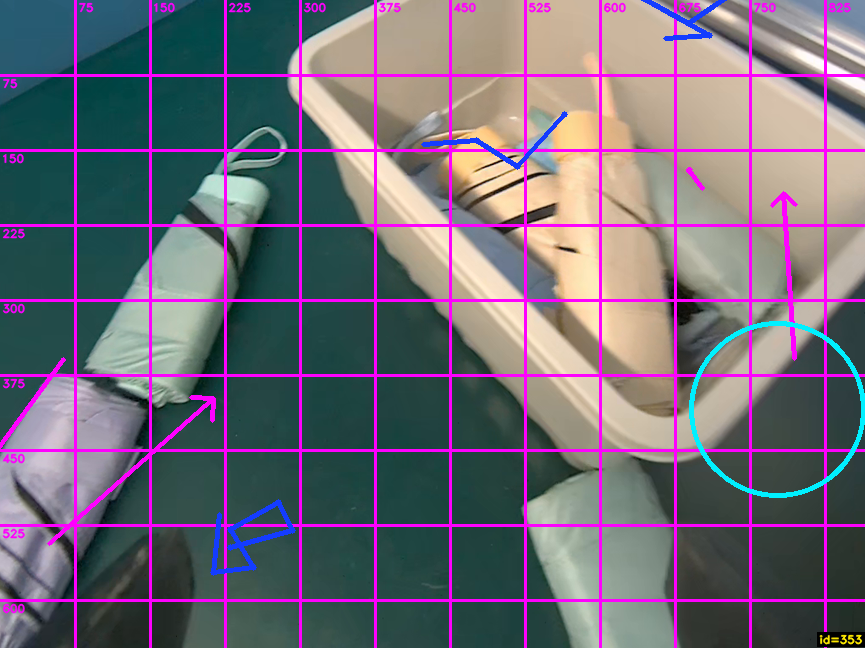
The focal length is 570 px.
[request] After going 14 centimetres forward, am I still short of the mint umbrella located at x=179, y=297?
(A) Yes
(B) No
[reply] A
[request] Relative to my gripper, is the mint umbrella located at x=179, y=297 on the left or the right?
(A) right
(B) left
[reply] B
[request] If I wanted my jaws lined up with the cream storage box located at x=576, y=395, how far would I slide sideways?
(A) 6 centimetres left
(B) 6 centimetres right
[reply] B
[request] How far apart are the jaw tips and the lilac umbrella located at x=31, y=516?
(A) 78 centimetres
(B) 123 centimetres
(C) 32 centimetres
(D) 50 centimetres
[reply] C
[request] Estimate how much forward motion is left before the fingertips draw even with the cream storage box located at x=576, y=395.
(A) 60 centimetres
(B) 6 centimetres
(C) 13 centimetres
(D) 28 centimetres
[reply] C
